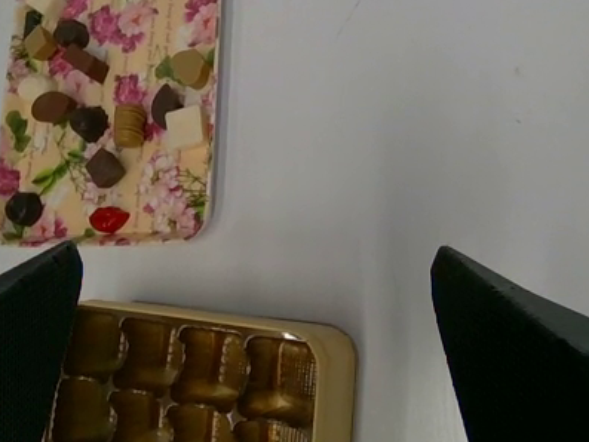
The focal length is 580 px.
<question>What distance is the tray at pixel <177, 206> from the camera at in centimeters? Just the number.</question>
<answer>40.4</answer>
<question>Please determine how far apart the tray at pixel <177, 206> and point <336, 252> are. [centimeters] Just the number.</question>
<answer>12.1</answer>
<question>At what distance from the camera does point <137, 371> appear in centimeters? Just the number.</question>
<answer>34.6</answer>
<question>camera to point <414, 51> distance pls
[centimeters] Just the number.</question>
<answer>35.0</answer>
